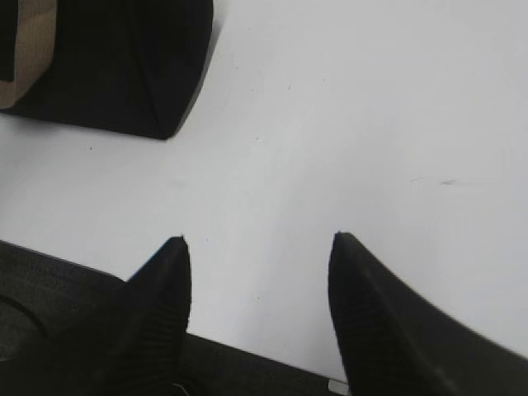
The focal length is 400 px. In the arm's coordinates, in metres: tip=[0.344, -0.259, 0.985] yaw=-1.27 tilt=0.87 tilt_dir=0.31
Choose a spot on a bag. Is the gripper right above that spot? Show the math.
Bag: pixel (124, 74)
Where the gripper would land: (263, 331)
Offset right in the picture ≈ -0.103 m
Offset up in the picture ≈ 0.181 m
Picture right, in the arm's axes = (cos(yaw), sin(yaw)) = (cos(-1.27), sin(-1.27)) = (0.296, -0.955)
Picture up, in the arm's axes = (-sin(yaw), cos(yaw)) = (0.955, 0.296)
Move = offset right * picture right + offset up * picture up = -0.103 * (0.296, -0.955) + 0.181 * (0.955, 0.296) = (0.142, 0.152) m
Goal = tip + move = (0.344, -0.259) + (0.142, 0.152) = (0.486, -0.107) m
Distance to move = sqrt(0.142^2 + 0.152^2) = 0.208 m
Lined up (within 0.02 m)? 0.208 >= 0.02, so no
